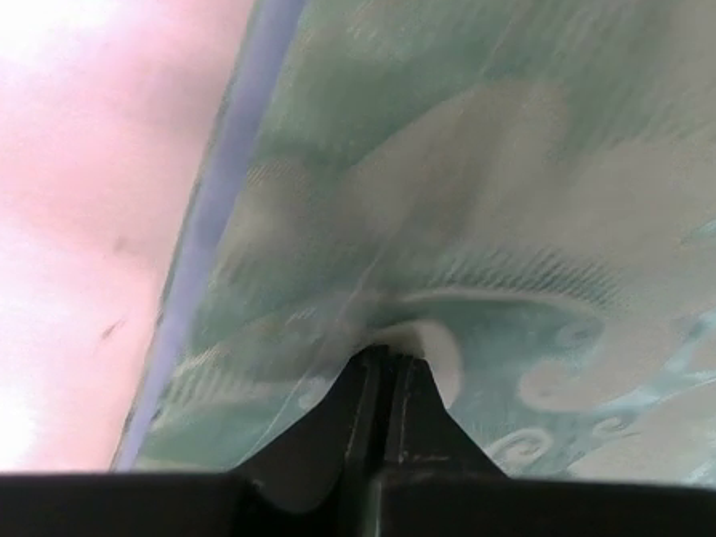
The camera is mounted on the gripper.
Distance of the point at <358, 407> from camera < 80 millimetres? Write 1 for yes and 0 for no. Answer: 0
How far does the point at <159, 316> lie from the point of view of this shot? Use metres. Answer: Around 0.133 metres.
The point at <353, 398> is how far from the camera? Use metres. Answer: Around 0.114 metres.
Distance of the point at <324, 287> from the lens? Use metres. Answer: Around 0.128 metres.
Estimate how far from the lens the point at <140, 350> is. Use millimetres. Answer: Around 140 millimetres.
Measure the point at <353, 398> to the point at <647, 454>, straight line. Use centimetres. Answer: Around 11.3 centimetres.
